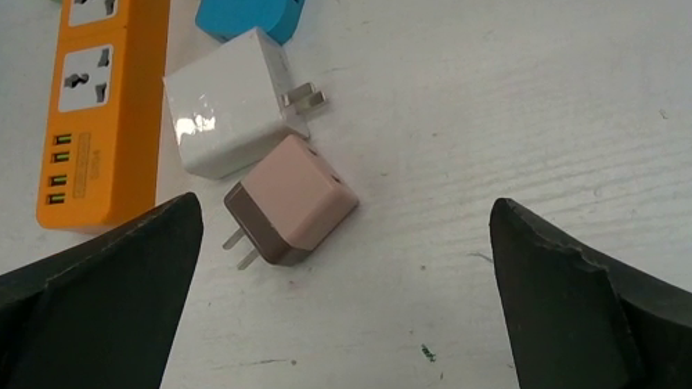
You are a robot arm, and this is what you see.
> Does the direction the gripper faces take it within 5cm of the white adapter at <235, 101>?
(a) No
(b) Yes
a
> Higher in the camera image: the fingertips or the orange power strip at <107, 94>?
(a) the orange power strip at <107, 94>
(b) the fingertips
a
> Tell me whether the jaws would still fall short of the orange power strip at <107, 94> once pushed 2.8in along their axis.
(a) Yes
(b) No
a
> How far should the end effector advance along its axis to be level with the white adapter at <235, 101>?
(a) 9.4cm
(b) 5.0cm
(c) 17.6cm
a
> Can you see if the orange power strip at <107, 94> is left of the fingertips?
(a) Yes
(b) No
a
